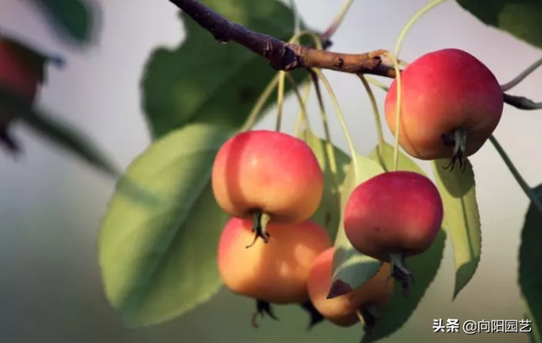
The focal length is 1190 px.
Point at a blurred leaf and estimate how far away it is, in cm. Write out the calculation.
Location: (164, 229)
Edge pixels: (139, 324), (193, 124)
Span in the image = sqrt((193 - 139)^2 + (324 - 124)^2) = 207 px
Real span ≈ 6.1 cm
Distance from the camera = focal length * real span / span in the image = 1190 * 6.1 / 207 = 35.1 cm
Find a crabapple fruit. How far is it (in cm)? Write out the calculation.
Location: (394, 218)
Edge pixels: (369, 255), (422, 175)
Span in the image = sqrt((422 - 369)^2 + (255 - 175)^2) = 96 px
Real span ≈ 2.2 cm
Distance from the camera = focal length * real span / span in the image = 1190 * 2.2 / 96 = 27.3 cm
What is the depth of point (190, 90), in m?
0.40
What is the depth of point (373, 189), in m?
0.28
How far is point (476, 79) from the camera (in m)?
0.29
